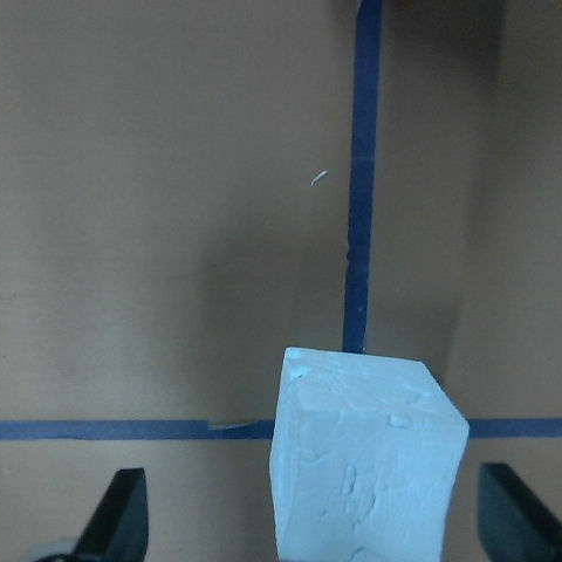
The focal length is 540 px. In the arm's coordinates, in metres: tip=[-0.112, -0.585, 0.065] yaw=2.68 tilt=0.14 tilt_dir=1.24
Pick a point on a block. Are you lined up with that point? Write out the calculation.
Block: at (369, 444)
Going straight down, the gripper lands at: (303, 447)
Error right in the picture ≈ 0.021 m
Error up in the picture ≈ 0.000 m
Picture right, in the arm's axes = (cos(yaw), sin(yaw)) = (cos(2.68), sin(2.68)) = (-0.895, 0.445)
Picture up, in the arm's axes = (-sin(yaw), cos(yaw)) = (-0.445, -0.895)
Move = error right × picture right + error up × picture up = 0.021 × (-0.895, 0.445) + 0.000 × (-0.445, -0.895) = (-0.019, 0.009) m
New position = tip + move = (-0.112, -0.585) + (-0.019, 0.009) = (-0.131, -0.576) m
Distance to move = √((-0.019)² + 0.009²) = 0.021 m
Lined up (within 0.02 m)? 0.021 ≥ 0.02, so no
